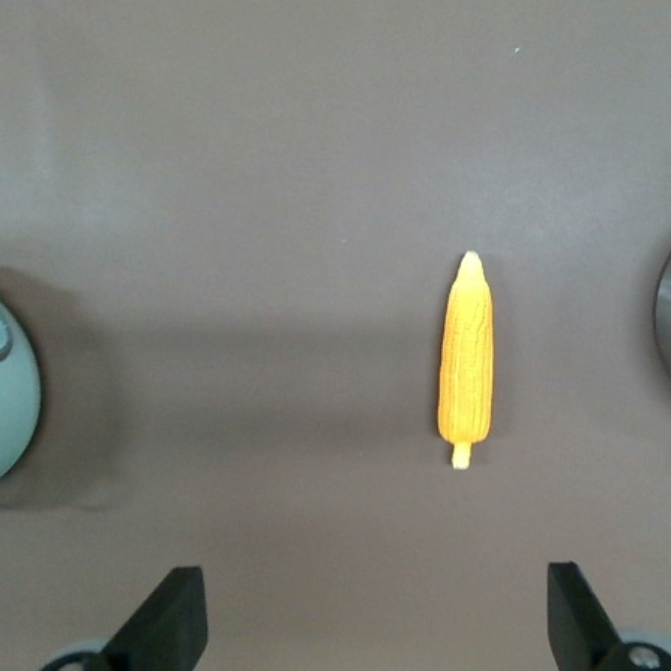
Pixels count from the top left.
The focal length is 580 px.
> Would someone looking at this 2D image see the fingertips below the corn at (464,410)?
yes
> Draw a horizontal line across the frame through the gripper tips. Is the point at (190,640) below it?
yes
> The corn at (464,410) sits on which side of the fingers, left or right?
right
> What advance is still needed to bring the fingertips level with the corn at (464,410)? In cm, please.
37.2 centimetres
